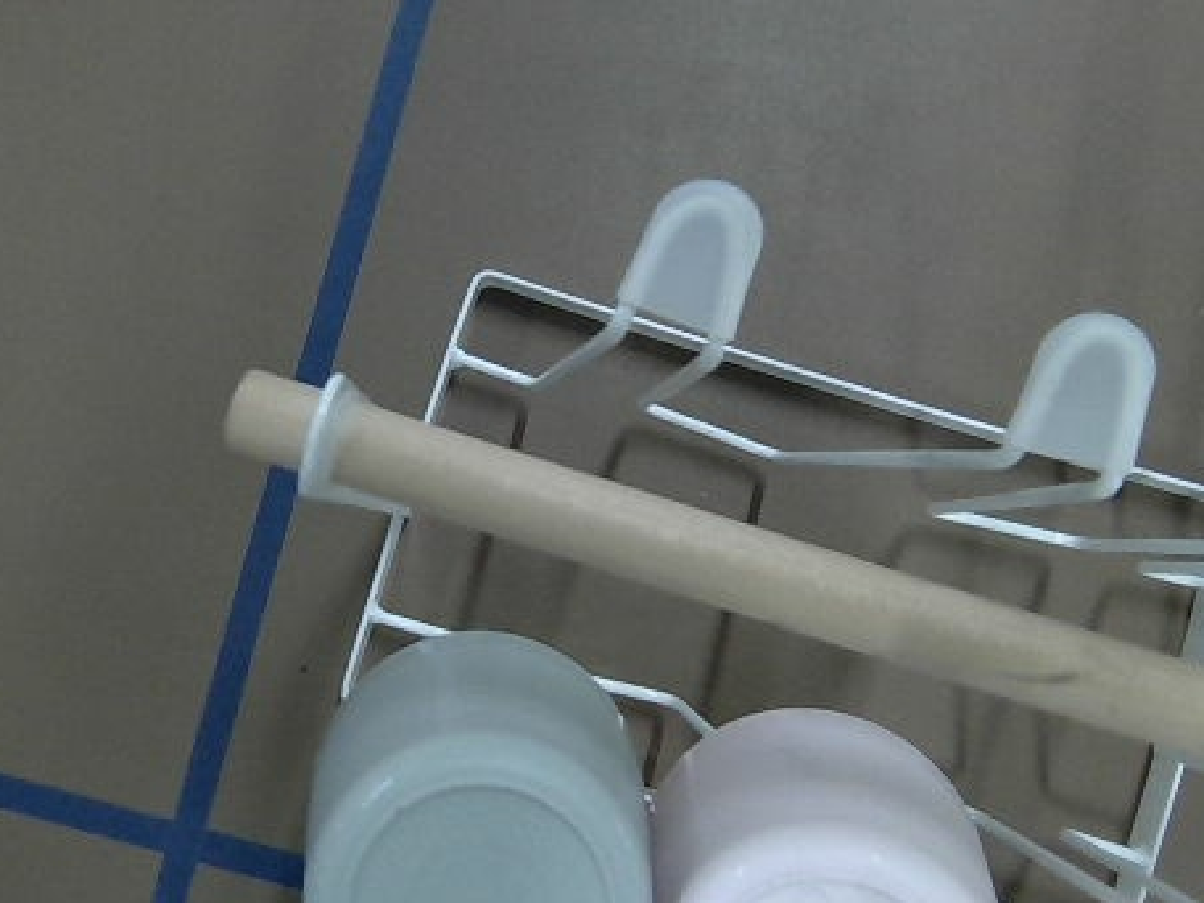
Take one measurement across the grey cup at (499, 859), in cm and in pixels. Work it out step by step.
True span ~ 5.6 cm
Opposite edges: (304, 859), (648, 859)
Apparent span = 648 - 304 = 344 px
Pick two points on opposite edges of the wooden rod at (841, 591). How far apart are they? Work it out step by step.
True span ~ 1.3 cm
Opposite edges: (826, 641), (852, 558)
Apparent span = sqrt((852 - 826)**2 + (641 - 558)**2) = 87 px
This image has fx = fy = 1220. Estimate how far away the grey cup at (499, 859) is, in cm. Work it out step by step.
Depth = focal length * true span / apparent span = 1220 * 5.6 / 344 = 19.9 cm
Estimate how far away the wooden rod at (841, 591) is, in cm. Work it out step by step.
Depth = focal length * true span / apparent span = 1220 * 1.3 / 87 = 18.2 cm
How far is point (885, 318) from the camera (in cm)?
35.9
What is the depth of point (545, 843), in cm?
19.7
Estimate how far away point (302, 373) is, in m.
0.36
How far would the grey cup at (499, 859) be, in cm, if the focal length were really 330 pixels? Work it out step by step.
Depth = focal length * true span / apparent span = 330 * 5.6 / 344 = 5.4 cm
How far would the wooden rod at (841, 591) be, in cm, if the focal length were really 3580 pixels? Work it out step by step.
Depth = focal length * true span / apparent span = 3580 * 1.3 / 87 = 53.5 cm
